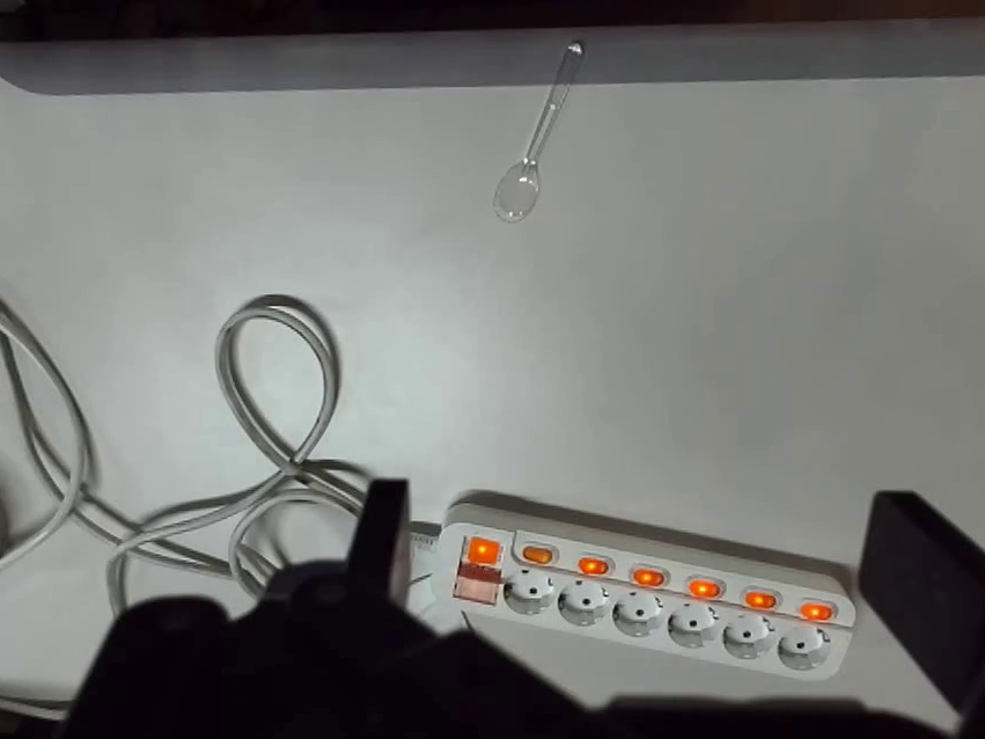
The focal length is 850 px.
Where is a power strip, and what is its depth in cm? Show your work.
Position in the image: (588, 580)
Endpoints: (438, 547), (852, 628)
Apparent size = √((852 − 438)² + (628 − 547)²) = 422 px
Real size ≈ 31.4 cm
Depth = focal length × real size / apparent size = 850 × 31.4 / 422 = 63.2 cm
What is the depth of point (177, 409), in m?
0.651
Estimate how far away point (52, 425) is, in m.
0.663
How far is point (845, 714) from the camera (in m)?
0.095
